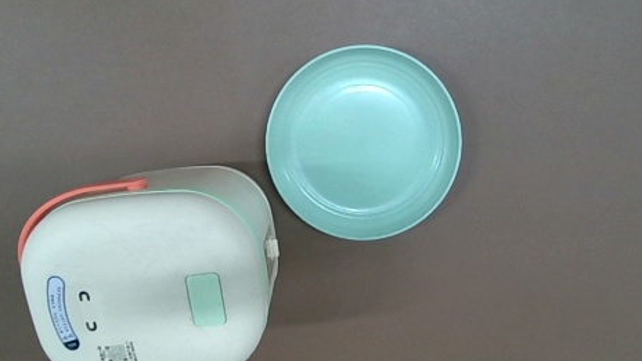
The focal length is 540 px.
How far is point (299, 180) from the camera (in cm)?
57.2
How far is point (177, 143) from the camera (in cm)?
56.9
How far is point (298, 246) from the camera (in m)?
0.601
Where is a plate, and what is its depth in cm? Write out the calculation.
Pixel: (365, 140)
Edge pixels: (264, 143), (461, 143)
Size in the image = 461 - 264 = 197 px
True size ≈ 20.3 cm
Depth = focal length * true size / size in the image = 540 * 20.3 / 197 = 55.6 cm
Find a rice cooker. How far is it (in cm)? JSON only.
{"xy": [145, 285], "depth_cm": 41.2}
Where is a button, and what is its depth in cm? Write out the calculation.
Pixel: (206, 299)
Edge pixels: (201, 274), (210, 326)
Size in the image = sqrt((210 - 201)^2 + (326 - 274)^2) = 53 px
True size ≈ 4.3 cm
Depth = focal length * true size / size in the image = 540 * 4.3 / 53 = 43.8 cm
